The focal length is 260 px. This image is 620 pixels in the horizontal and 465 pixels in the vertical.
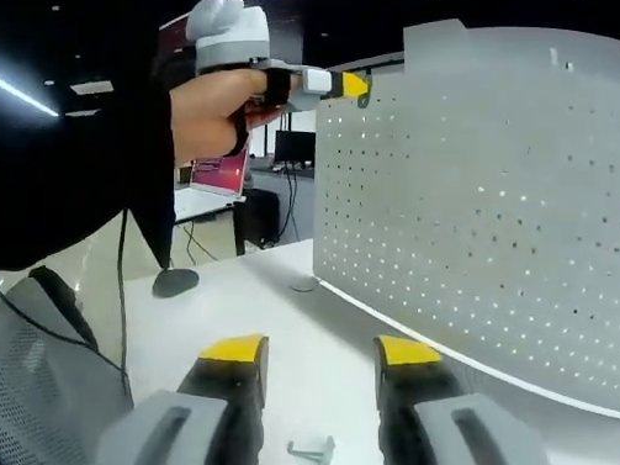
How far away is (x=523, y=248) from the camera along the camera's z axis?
0.210 m

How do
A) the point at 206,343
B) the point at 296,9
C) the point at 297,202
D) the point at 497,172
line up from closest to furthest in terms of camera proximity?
the point at 497,172 → the point at 206,343 → the point at 296,9 → the point at 297,202

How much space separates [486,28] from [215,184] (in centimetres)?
300.5

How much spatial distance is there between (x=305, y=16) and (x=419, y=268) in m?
0.632

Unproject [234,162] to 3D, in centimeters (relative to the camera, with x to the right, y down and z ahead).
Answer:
(-22.1, -20.3, 72.3)

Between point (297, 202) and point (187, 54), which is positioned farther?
point (297, 202)

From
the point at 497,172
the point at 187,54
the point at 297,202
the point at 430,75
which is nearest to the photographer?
the point at 187,54

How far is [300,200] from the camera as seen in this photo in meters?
2.567

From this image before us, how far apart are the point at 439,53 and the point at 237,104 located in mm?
3070

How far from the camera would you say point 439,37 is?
80.64 inches

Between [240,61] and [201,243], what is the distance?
291.0 centimetres

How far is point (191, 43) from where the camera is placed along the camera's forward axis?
172mm

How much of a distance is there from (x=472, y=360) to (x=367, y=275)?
21.4cm

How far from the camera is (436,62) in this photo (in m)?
2.182

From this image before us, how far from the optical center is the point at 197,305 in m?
0.422

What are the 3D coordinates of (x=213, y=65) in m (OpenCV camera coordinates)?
(-0.082, -0.137, 0.175)

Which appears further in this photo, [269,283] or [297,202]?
[297,202]

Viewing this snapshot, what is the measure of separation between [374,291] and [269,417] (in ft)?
0.822

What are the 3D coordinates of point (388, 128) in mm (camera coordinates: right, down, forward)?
(107, -139, 322)

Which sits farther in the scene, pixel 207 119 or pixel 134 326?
pixel 134 326

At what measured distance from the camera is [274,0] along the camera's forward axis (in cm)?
49.0

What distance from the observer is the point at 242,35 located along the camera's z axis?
0.166 meters

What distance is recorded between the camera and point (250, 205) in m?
2.658
